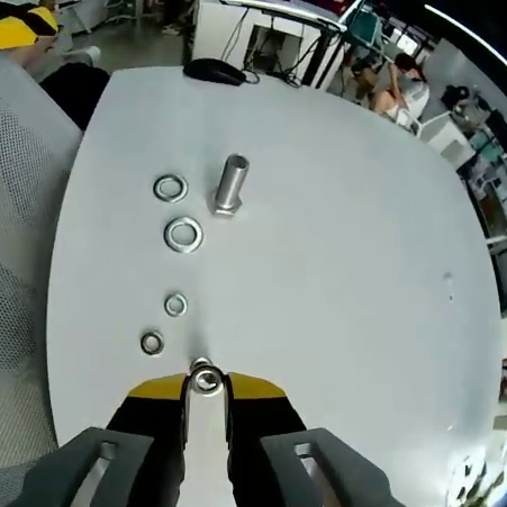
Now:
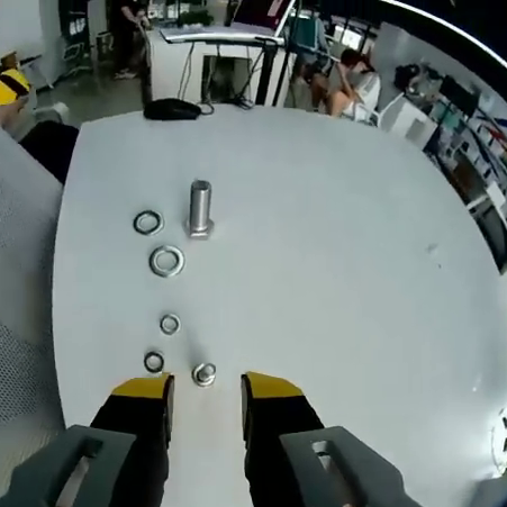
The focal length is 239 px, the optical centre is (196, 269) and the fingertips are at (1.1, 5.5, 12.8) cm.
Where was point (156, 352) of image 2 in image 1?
[155, 333]
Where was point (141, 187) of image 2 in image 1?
[168, 147]
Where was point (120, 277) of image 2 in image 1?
[130, 244]
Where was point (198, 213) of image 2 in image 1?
[228, 189]
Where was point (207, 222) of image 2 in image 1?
[235, 200]
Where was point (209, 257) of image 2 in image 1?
[230, 240]
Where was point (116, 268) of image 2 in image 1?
[127, 233]
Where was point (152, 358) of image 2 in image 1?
[150, 339]
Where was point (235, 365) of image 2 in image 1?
[236, 362]
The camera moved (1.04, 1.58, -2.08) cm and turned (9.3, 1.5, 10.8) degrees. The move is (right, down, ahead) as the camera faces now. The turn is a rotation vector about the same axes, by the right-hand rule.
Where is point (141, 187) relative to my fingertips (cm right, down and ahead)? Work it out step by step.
Same point in image 1: (168, 147)
Lens distortion: too large to triangulate
Depth by eye ≈ 29.9 cm
Right of the camera ≈ -7.4 cm
Down from the camera ≈ -10.9 cm
Offset = (right, down, depth) - fingertips = (-7.4, -10.9, 29.9) - (1.1, 5.5, 12.8) = (-8.5, -16.4, 17.1) cm
Between the fingers? no
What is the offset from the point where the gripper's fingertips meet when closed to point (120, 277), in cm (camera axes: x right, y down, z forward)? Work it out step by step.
Same point in image 1: (130, 244)
Lens distortion: small
Corrected for the turn = (130, 244) rotated by (-9.3, -1.5, -10.8) degrees = (123, 296)
Shift in y = 296 - 277 = 19 px
Pixels from centre = 296 - 269 = 27 px
Depth = (focal length * move down - pixels from centre * move ahead) / shift = (239 * 1.58 - 27 * (-2.08)) / 19 = (377.62 - (-56.16)) / 19 = 433.78 / 19 = 22.8 cm
Right of the camera ≈ -7.5 cm
Down from the camera ≈ 0.8 cm
Offset = (right, down, depth) - fingertips = (-7.5, 0.8, 22.8) - (1.1, 5.5, 12.8) = (-8.6, -4.7, 10.0) cm
Between the fingers? no
